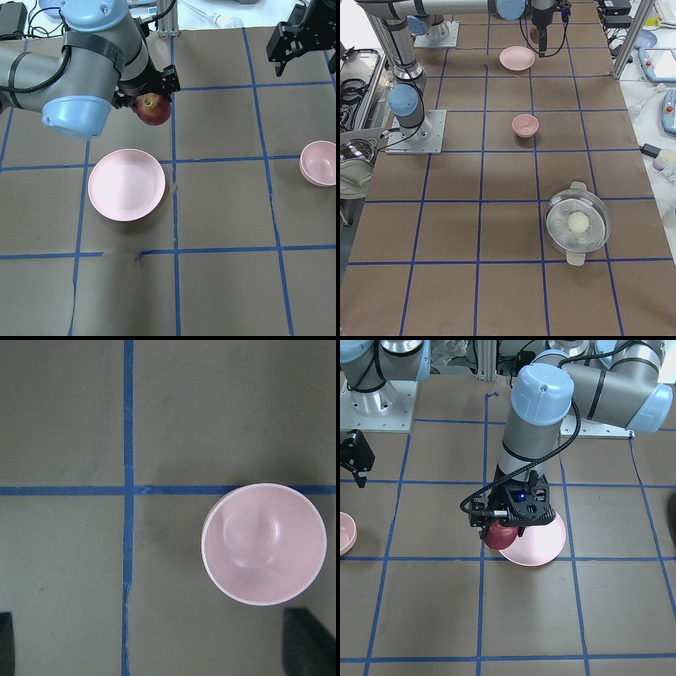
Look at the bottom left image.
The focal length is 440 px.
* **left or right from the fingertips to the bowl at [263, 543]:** right
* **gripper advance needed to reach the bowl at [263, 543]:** 30.8 centimetres
